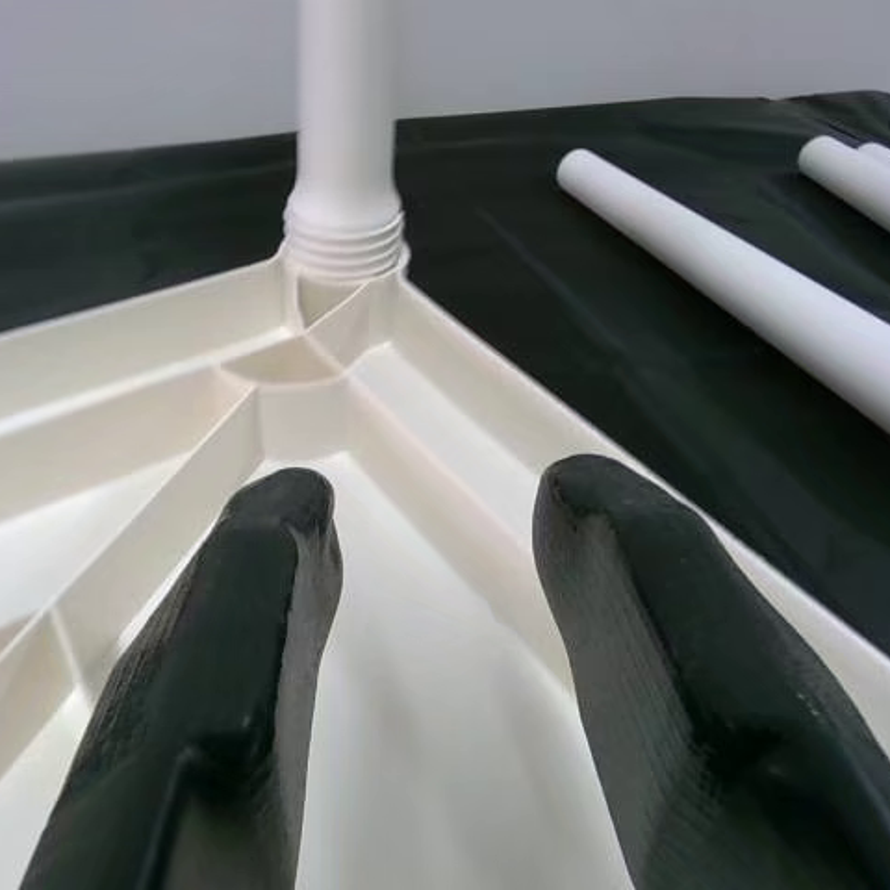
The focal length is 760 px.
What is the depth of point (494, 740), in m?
0.19
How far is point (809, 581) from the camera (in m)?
0.25
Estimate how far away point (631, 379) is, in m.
0.34
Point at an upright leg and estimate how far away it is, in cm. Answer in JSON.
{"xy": [342, 112], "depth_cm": 25.0}
